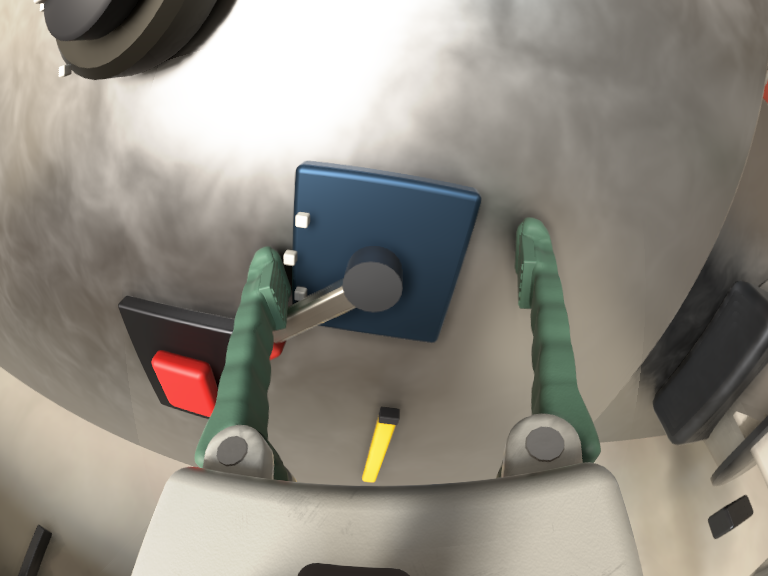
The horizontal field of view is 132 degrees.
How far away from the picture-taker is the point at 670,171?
0.139 metres

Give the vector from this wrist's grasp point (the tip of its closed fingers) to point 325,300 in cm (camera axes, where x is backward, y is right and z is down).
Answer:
(1.5, -3.6, 2.3)

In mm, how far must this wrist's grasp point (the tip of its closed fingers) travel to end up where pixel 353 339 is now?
73

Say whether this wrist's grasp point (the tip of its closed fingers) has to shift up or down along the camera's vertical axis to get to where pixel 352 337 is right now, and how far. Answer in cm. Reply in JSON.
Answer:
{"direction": "down", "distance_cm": 5.0}

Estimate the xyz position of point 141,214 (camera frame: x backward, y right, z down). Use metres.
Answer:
(-0.173, -0.158, -0.048)

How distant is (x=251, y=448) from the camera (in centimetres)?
7.3

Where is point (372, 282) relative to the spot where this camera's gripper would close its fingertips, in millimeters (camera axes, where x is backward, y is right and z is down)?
(23, -13, 14)

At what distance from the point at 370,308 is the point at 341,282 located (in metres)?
0.019

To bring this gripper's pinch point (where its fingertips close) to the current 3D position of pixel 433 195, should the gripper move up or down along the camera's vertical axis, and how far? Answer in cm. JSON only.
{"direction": "up", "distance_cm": 2.6}

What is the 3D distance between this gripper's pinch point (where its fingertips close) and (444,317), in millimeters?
45

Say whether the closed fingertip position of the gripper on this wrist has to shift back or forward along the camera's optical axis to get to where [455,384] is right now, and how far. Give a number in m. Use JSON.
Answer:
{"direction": "forward", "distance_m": 0.065}

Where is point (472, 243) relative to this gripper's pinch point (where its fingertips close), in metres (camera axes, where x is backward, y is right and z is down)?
(-0.001, 0.041, -0.007)

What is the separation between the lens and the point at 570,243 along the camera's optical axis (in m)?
0.172

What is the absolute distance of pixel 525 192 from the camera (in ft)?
0.518

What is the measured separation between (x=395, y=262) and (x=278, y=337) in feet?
0.254

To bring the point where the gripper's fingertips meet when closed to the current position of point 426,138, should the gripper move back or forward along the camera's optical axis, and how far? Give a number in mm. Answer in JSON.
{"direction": "back", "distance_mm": 29}

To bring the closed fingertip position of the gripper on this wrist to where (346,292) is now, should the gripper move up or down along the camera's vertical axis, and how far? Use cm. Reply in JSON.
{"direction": "down", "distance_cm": 1.9}

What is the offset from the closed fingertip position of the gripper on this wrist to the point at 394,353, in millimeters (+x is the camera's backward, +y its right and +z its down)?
(-49, 0, 62)

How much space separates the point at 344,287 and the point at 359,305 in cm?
1.2

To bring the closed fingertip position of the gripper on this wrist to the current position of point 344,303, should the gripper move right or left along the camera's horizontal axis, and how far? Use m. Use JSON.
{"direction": "left", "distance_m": 0.026}
